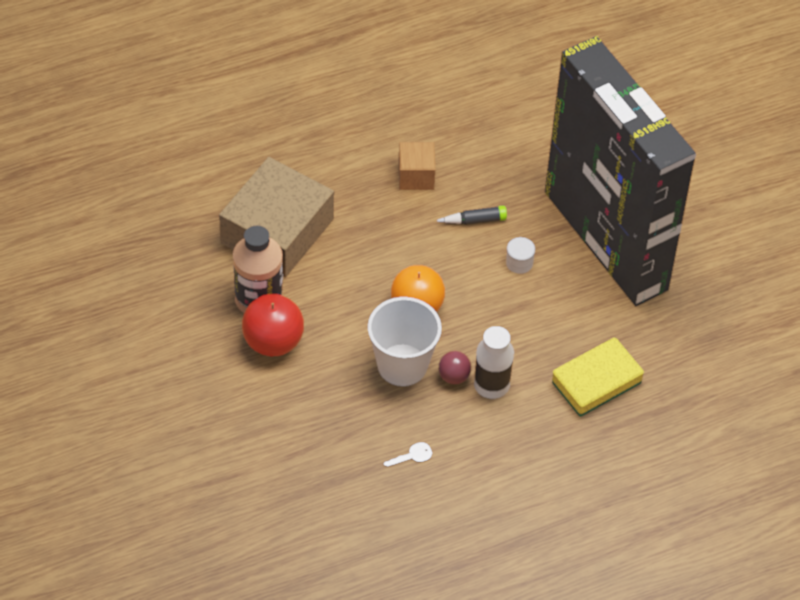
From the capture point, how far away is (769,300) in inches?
122.33

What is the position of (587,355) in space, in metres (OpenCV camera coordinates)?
(0.223, 0.066, 3.021)

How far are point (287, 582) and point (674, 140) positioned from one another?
668 mm

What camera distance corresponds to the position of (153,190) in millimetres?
3177

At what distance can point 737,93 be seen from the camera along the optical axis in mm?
3296

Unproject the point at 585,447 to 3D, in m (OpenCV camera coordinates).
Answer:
(0.218, 0.173, 2.977)

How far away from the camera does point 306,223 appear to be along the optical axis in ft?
10.11

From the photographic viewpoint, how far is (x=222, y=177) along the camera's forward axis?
3.19 meters

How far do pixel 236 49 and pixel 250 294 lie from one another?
1.402 feet

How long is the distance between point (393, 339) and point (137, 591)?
17.46 inches

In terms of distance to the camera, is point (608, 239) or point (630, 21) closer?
point (608, 239)

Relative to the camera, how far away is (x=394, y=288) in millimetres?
3046

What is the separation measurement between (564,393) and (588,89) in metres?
0.36

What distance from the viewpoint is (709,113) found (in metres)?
3.27

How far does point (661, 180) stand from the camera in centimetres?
289.3

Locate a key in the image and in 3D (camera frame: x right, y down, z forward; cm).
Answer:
[414,454], at (1.7, 18.0, 296.2)

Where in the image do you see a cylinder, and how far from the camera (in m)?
[520, 255], 3.097 m

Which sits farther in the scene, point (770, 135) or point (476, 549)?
point (770, 135)
